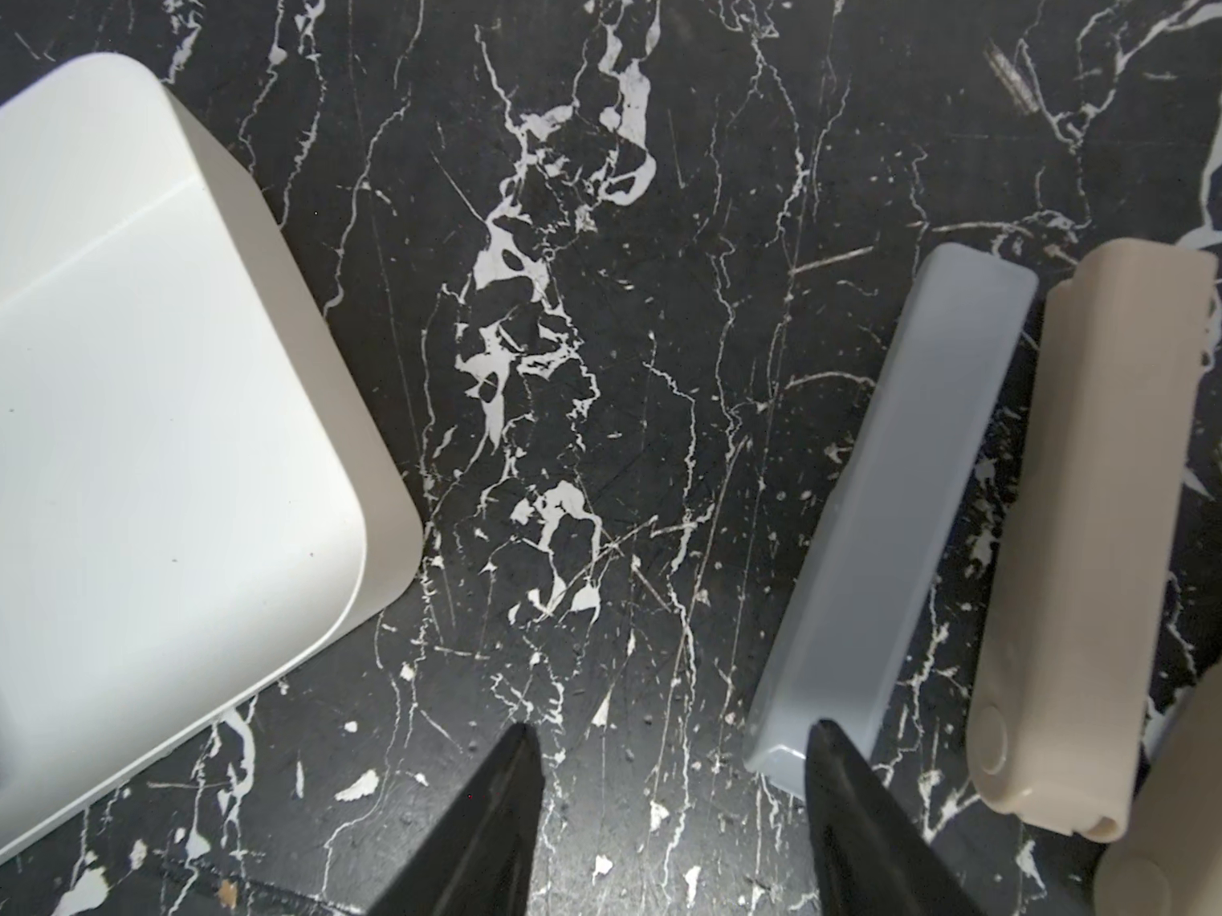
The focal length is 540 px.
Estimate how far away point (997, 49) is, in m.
0.185
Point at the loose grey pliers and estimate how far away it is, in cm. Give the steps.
Pixel: (894, 519)
Edge pixels: (788, 792), (981, 251)
Apparent size = √((981 − 788)² + (792 − 251)²) = 574 px
Physical size ≈ 13.9 cm
Depth = focal length × physical size / apparent size = 540 × 13.9 / 574 = 13.1 cm
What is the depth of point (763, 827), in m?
0.161
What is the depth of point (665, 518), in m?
0.175
